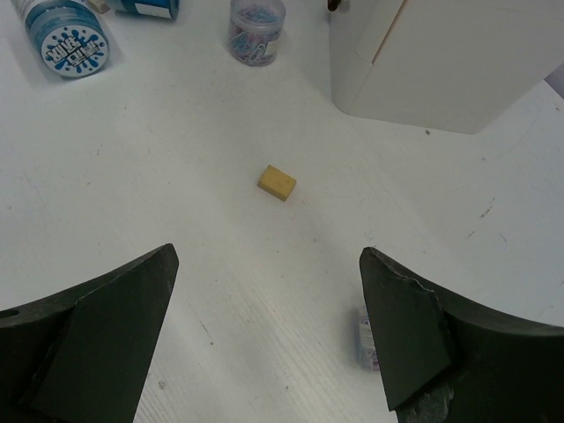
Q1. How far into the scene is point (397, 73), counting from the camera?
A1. 13.0 inches

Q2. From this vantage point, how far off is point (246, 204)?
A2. 13.2 inches

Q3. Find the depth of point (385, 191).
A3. 14.4 inches

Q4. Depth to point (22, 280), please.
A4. 11.0 inches

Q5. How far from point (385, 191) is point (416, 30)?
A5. 6.0 inches

